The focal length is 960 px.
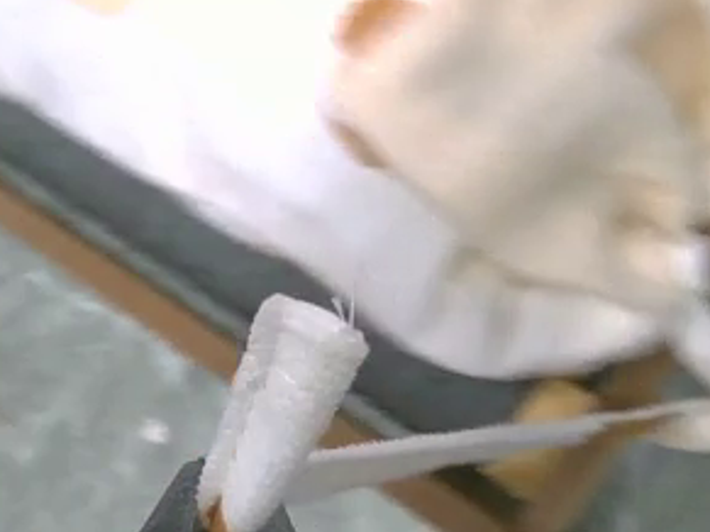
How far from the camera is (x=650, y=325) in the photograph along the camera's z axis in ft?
0.679

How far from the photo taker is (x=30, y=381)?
378 millimetres

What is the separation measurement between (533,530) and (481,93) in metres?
0.101

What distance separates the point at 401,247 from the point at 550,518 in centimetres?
7.4

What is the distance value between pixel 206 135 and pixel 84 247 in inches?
2.35

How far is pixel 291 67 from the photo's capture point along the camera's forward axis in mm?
208

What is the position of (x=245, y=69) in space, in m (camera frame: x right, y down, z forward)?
(-0.024, -0.043, 0.214)

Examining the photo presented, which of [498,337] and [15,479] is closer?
[498,337]

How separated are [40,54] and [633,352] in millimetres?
164

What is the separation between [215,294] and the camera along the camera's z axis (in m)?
0.296

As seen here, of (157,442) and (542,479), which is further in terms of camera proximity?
(157,442)

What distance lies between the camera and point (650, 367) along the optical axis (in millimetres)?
229

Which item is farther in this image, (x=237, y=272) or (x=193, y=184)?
(x=237, y=272)

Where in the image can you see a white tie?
[289, 396]

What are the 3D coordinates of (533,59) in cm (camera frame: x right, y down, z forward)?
(3.4, -3.9, 19.4)

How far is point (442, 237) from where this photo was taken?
20.3 cm

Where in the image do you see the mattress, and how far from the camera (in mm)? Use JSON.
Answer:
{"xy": [228, 6], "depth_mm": 211}

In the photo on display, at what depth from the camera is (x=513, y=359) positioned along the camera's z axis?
8.57 inches

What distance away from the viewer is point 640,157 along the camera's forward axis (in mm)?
203
